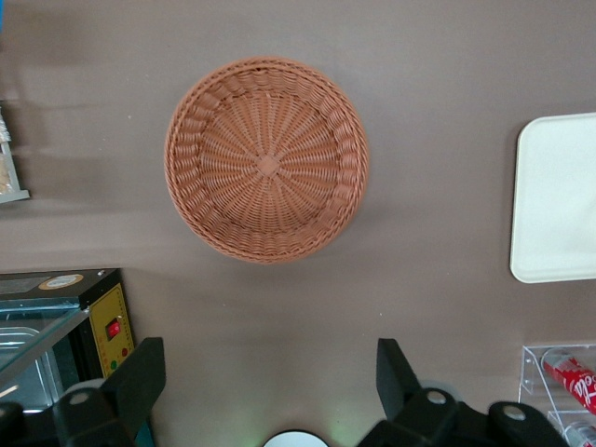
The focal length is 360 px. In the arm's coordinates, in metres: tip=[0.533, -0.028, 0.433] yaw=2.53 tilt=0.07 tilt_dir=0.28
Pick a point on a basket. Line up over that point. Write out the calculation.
Basket: pixel (267, 153)
Going straight down, the gripper lands at: (303, 202)
Error right in the image: about -0.053 m
Error up in the image: about 0.078 m
Image right, in the arm's axes = (cos(yaw), sin(yaw)) = (cos(2.53), sin(2.53)) = (-0.819, 0.574)
Image up, in the arm's axes = (-sin(yaw), cos(yaw)) = (-0.574, -0.819)
Move = error right * image right + error up * image up = -0.053 * (-0.819, 0.574) + 0.078 * (-0.574, -0.819) = (-0.001, -0.094) m
New position = tip + move = (0.533, -0.028) + (-0.001, -0.094) = (0.532, -0.122) m
Length of the move = sqrt((-0.001)^2 + (-0.094)^2) = 0.094 m
Lined up to begin with (within 0.02 m)? 0.094 >= 0.02, so no
